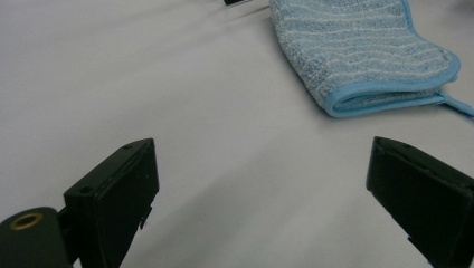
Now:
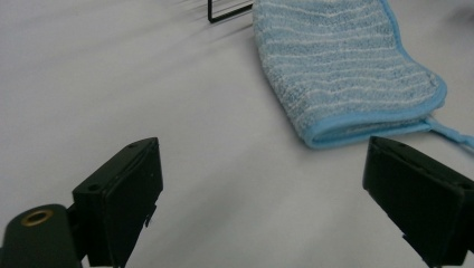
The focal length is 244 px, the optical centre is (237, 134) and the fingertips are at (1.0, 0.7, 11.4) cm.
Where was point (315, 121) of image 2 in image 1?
[336, 87]
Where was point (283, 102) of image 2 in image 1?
[302, 74]
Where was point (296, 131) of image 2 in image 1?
[316, 100]
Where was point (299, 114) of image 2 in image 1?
[319, 83]
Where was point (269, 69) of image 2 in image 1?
[288, 44]
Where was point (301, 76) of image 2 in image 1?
[319, 49]
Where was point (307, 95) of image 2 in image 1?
[328, 64]
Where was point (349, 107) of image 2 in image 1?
[368, 76]
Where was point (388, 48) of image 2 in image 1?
[400, 28]
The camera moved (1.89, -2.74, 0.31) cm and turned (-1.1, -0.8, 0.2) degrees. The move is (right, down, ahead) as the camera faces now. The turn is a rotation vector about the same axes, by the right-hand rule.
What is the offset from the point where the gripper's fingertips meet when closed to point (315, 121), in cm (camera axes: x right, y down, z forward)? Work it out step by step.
Same point in image 1: (336, 87)
Lens distortion: small
Without the rotation = (336, 87) rotated by (1.1, 0.8, -0.2) degrees = (340, 81)
Shift in y = 81 − 121 = -40 px
Pixels from centre = 81 − 134 = -53 px
Depth = (focal length × move down − pixels from centre × move ahead) / shift = (244 × (-2.74) − (-53) × 0.31) / (-40) = (-668.56 − (-16.43)) / (-40) = -652.13 / (-40) = 16.3 cm
Right of the camera = (x − centre x) × depth / focal length = (315 − 237) × 16.3 / 244 = 5.2 cm
Down from the camera = (y − centre y) × depth / focal length = (121 − 134) × 16.3 / 244 = -0.9 cm
From the fingertips = (right, down, depth) − fingertips = (5.2, -0.9, 16.3) − (1.0, 0.7, 11.4) = (4.2, -1.6, 4.9) cm
If I closed now, would that point be between the fingertips? no
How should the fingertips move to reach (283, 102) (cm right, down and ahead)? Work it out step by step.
Same point in image 1: (302, 74)
Lens distortion: small
Without the rotation = (302, 74) rotated by (1.1, 0.8, -0.2) degrees = (306, 69)
Shift in y = 69 − 102 = -33 px
Pixels from centre = 69 − 134 = -65 px
Depth = (focal length × move down − pixels from centre × move ahead) / shift = (244 × (-2.74) − (-65) × 0.31) / (-33) = (-668.56 − (-20.15)) / (-33) = -648.41 / (-33) = 19.6 cm
Right of the camera = (x − centre x) × depth / focal length = (283 − 237) × 19.6 / 244 = 3.7 cm
Down from the camera = (y − centre y) × depth / focal length = (102 − 134) × 19.6 / 244 = -2.6 cm
From the fingertips = (right, down, depth) − fingertips = (3.7, -2.6, 19.6) − (1.0, 0.7, 11.4) = (2.7, -3.3, 8.2) cm
If I closed now, would that point be between the fingertips? no
